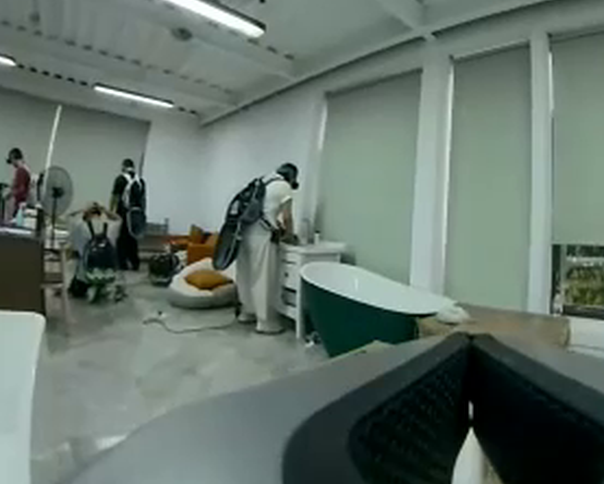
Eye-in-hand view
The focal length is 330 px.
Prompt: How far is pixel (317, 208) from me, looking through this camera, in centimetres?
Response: 370.6 cm

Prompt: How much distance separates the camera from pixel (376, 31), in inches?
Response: 103.6 in

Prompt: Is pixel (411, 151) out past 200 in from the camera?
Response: no

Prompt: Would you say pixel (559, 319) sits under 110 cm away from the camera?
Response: no

